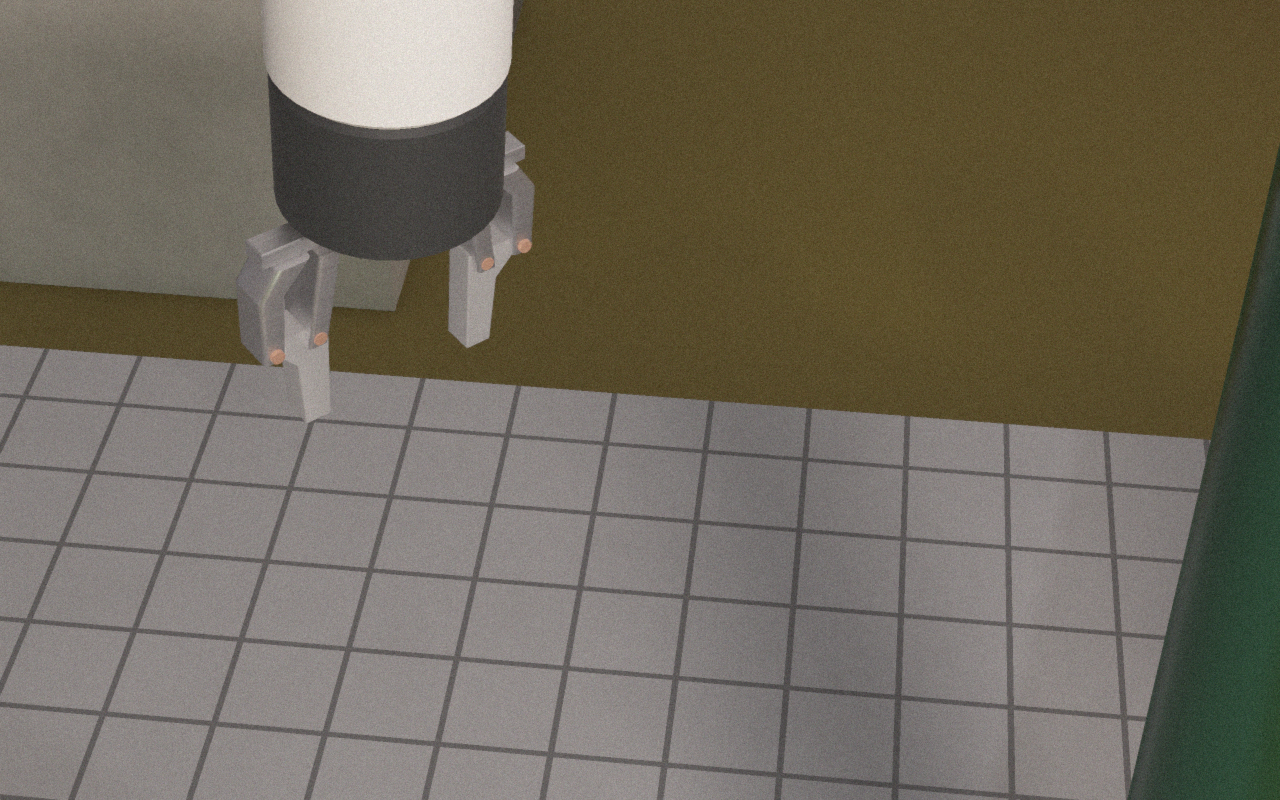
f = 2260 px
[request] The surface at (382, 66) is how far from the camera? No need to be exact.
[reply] 24 in
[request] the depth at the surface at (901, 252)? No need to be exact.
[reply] 83 in
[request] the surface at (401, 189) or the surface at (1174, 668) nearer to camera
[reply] The surface at (1174, 668)
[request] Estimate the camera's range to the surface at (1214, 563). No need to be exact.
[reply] 15 in
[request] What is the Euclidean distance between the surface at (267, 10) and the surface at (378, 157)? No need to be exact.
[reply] 2 in
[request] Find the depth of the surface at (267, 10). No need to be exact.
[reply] 24 in
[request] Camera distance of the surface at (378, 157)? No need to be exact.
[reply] 25 in
